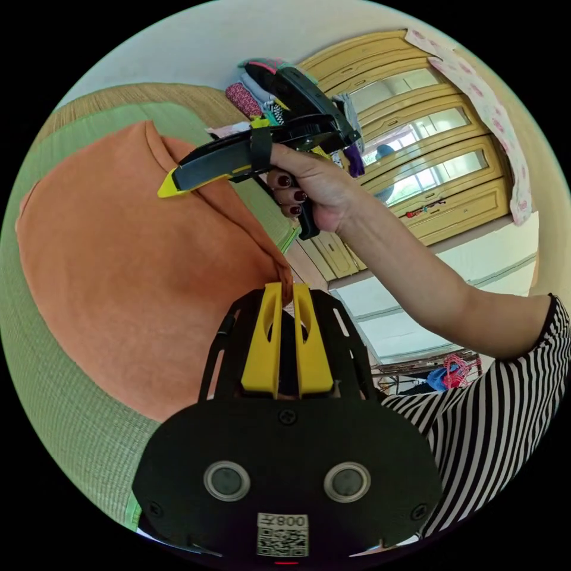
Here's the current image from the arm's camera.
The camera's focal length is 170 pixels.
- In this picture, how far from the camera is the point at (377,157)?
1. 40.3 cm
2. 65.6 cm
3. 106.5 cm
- 3. 106.5 cm
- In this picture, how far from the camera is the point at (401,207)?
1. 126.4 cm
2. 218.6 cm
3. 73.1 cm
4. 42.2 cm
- 1. 126.4 cm
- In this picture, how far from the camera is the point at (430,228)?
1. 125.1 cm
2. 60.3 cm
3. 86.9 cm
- 1. 125.1 cm
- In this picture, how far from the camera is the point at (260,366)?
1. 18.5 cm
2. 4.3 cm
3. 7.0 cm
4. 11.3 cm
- 3. 7.0 cm
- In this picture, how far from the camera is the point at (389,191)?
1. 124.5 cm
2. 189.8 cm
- 1. 124.5 cm
